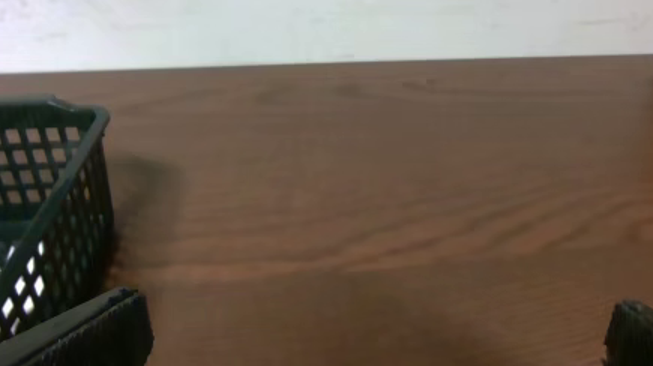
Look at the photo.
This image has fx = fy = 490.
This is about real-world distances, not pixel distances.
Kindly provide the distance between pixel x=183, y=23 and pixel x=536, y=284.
461 mm

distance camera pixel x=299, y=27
580 mm

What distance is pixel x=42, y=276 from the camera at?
252 mm

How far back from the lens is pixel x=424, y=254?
336 mm

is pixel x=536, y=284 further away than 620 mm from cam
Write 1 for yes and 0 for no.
0

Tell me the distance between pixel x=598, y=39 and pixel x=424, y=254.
494 mm

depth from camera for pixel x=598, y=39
631 mm

